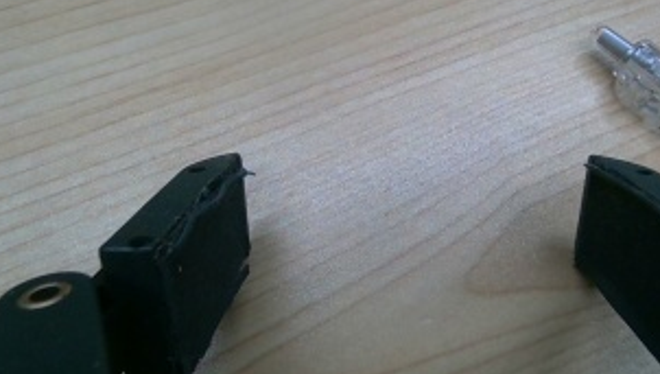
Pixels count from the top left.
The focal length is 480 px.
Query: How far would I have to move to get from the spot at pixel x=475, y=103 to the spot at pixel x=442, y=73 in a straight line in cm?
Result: 1.3 cm.
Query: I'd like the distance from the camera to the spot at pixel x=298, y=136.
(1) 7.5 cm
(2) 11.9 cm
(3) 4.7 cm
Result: 2
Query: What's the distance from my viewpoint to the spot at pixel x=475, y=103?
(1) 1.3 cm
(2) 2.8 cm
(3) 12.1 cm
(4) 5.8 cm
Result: 3
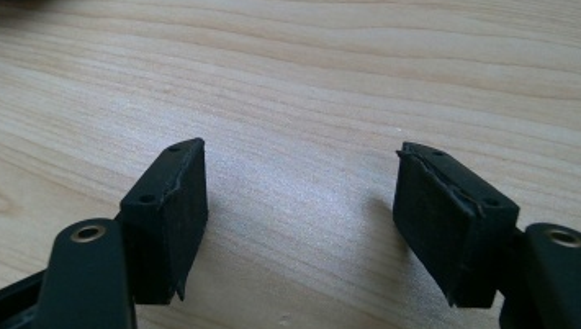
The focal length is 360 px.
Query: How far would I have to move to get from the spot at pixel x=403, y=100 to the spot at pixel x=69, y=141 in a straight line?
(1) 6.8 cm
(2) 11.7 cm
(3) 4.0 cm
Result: 2
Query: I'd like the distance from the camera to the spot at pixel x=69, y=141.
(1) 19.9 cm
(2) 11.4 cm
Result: 2
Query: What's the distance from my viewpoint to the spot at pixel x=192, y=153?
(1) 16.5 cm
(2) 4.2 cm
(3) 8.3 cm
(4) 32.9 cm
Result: 3
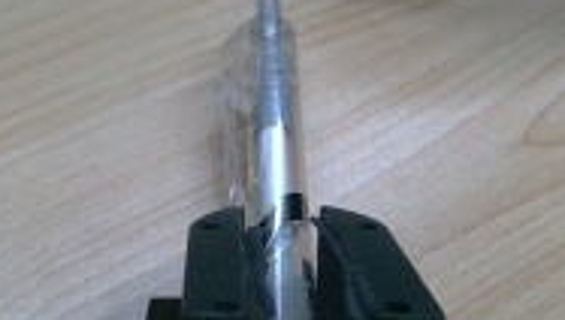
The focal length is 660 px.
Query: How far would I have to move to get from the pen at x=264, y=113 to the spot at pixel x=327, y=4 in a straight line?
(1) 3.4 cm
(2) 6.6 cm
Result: 2
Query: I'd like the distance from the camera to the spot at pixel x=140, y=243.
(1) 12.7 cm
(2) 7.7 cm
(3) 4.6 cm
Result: 1
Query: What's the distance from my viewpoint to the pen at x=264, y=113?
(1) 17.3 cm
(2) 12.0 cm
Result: 2
